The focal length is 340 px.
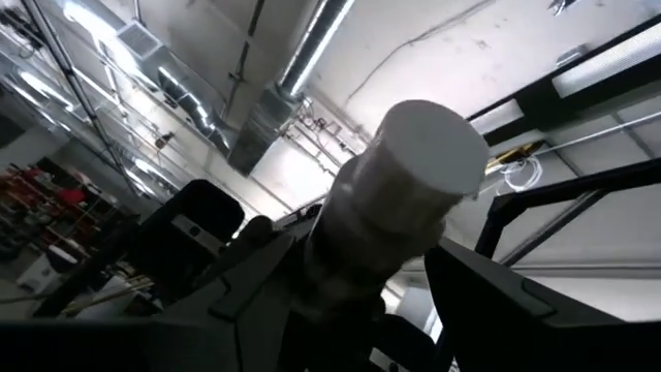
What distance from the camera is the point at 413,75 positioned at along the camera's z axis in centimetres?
209.3

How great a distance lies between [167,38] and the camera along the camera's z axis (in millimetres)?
2990

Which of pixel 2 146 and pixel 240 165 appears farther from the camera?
pixel 2 146

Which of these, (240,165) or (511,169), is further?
(240,165)

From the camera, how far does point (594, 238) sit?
7.713 ft

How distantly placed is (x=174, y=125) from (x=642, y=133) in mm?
4306

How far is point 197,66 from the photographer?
120.82 inches

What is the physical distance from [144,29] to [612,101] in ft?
10.954

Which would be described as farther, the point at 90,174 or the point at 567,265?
the point at 90,174

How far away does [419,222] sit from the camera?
7.4 centimetres

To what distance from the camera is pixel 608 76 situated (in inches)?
42.46

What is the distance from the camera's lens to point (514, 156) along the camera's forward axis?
6.819ft

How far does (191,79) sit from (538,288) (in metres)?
3.536

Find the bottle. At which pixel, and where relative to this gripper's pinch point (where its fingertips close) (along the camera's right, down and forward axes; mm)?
[398, 196], offset (3, -18, -40)

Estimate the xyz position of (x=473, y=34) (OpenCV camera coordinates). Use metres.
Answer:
(0.732, -0.810, 1.736)

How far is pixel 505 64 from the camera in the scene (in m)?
1.765

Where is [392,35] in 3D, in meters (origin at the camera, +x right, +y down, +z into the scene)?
(0.351, -0.908, 1.966)

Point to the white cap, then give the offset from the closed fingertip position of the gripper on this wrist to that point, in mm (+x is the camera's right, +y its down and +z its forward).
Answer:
(426, 151), offset (9, -27, -41)

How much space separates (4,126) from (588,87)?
6.270 meters
